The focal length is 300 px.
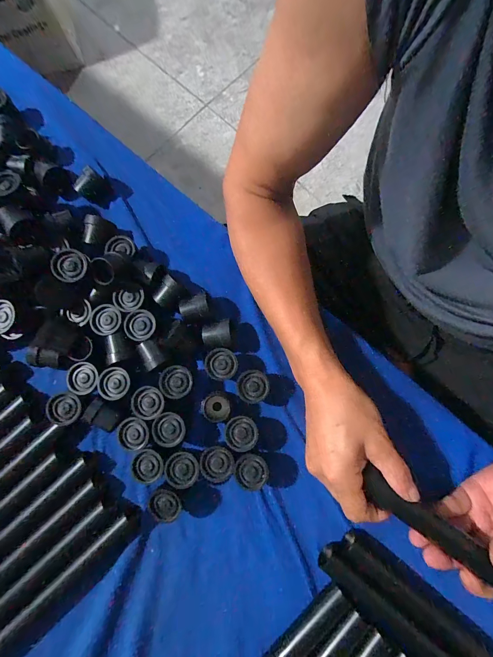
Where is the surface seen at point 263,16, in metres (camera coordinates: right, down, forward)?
(0.070, -1.291, 1.232)

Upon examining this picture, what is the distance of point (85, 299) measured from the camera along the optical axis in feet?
1.111

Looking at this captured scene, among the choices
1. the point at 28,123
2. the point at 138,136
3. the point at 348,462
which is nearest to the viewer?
the point at 348,462

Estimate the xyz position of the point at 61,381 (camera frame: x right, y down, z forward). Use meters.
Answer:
(-0.224, 0.064, 0.362)

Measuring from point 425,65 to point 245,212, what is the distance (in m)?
0.174

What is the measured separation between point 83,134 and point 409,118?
38.6 centimetres

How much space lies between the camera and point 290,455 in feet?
1.106

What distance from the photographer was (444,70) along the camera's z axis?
16.5 cm

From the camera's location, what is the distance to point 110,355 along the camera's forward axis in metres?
0.330

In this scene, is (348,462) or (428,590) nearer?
(348,462)

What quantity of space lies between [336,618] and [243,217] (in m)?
0.412

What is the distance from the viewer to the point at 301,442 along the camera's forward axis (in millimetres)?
339

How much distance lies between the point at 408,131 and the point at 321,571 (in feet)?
1.317

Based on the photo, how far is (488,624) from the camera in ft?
0.991

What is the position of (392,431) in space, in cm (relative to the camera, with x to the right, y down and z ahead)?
(15.8, 11.2, 32.4)

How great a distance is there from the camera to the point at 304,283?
1.006 ft

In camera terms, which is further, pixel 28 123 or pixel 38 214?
pixel 28 123

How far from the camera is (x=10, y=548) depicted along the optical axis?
0.311 m

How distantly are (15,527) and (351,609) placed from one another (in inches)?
13.97

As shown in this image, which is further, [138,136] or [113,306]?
[138,136]

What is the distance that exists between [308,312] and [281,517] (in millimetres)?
228

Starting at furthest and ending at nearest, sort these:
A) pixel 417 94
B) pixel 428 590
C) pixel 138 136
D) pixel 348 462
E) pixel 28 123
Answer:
pixel 138 136, pixel 28 123, pixel 428 590, pixel 348 462, pixel 417 94

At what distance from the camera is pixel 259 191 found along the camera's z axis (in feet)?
0.986
